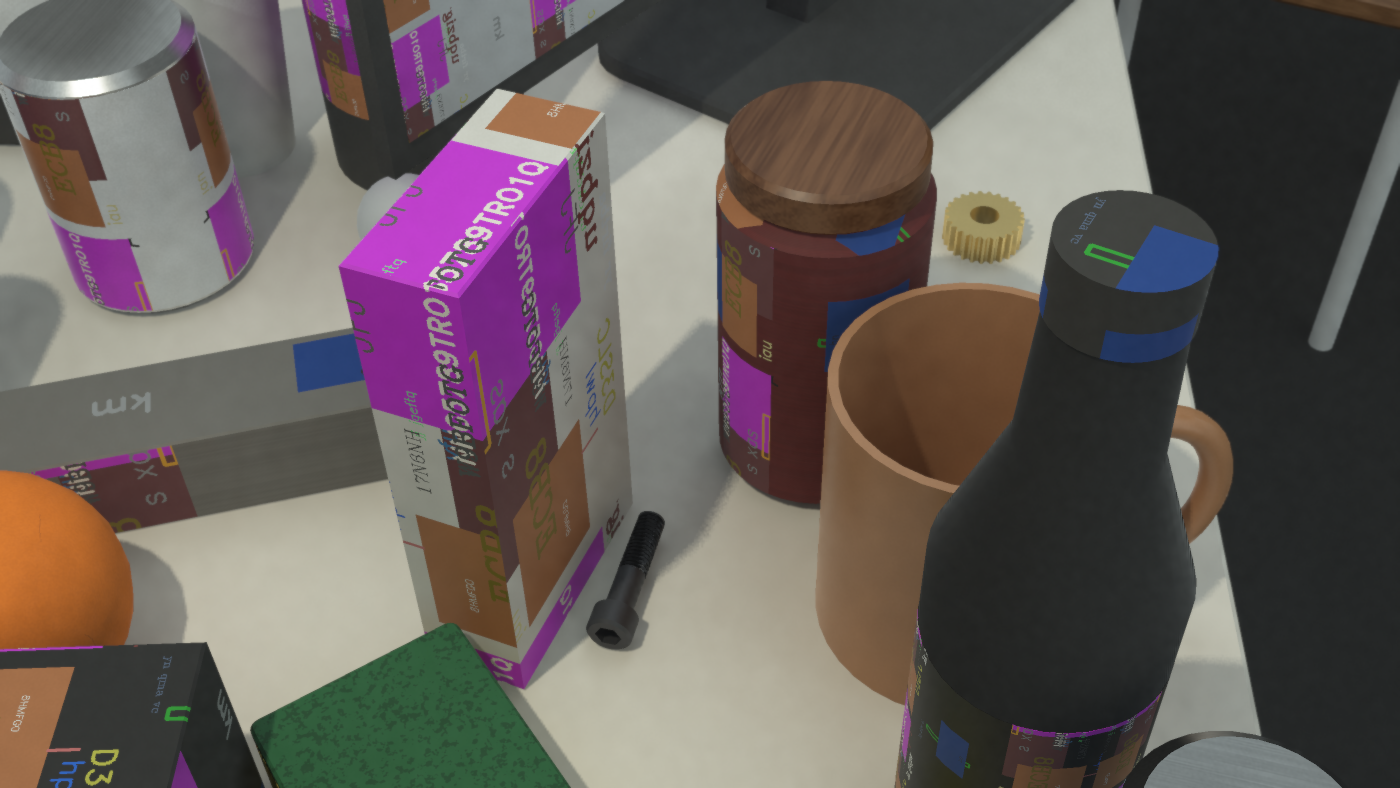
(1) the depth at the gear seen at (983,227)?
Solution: 635 mm
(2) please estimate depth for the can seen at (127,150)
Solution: 568 mm
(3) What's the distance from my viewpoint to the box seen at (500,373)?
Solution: 410 mm
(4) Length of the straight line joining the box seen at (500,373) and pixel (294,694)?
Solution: 151 mm
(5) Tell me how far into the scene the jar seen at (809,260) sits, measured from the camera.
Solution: 462 mm
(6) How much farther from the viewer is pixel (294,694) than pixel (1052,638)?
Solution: 167 mm
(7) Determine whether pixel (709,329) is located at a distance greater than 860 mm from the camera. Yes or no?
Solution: No
